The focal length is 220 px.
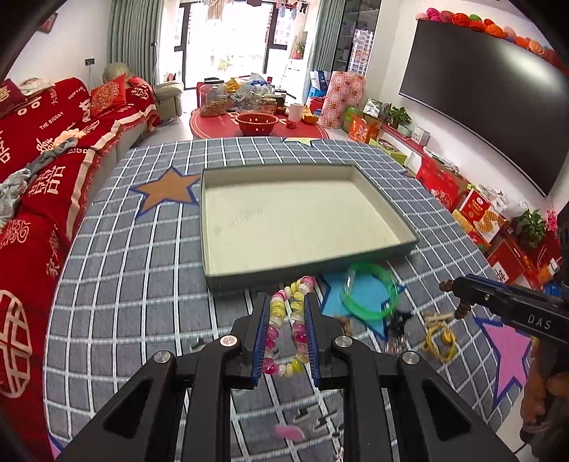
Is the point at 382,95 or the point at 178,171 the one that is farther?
the point at 382,95

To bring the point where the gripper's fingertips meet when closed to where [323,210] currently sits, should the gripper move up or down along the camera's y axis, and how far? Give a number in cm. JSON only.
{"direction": "up", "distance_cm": 8.6}

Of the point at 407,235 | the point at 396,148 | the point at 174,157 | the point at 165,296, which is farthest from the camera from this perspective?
the point at 396,148

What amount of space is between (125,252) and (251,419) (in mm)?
251

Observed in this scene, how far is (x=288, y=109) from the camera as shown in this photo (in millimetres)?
1073

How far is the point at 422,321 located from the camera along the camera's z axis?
0.744 ft

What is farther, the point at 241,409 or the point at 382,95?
the point at 382,95

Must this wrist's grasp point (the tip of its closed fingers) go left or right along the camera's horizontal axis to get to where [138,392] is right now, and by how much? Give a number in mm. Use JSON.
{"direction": "left", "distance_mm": 46}

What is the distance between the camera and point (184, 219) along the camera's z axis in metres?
0.29

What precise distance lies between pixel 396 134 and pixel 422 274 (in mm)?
2156

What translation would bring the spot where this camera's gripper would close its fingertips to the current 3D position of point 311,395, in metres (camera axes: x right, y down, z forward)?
(0.022, 0.103, 0.033)

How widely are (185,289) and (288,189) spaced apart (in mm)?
234

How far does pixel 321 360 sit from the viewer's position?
0.07 m

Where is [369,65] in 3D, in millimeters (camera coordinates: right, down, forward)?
(999, -2162, 1875)

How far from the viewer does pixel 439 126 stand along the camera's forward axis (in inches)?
60.91

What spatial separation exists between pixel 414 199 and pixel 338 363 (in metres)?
0.47

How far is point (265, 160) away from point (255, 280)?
30.6 cm

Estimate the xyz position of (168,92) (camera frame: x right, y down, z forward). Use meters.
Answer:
(-1.264, -1.598, 1.669)

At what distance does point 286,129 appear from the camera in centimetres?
93.3

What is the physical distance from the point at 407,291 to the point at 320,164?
0.876ft

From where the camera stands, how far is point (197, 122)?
94.3 cm

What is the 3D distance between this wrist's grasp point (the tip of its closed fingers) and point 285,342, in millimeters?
90

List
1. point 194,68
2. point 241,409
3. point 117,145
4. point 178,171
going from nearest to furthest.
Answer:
point 241,409, point 178,171, point 117,145, point 194,68

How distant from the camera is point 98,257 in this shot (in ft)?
0.73

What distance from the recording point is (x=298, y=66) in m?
3.10

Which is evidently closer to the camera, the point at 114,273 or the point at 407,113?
the point at 114,273

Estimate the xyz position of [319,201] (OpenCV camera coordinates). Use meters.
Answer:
(0.053, -0.068, 0.353)
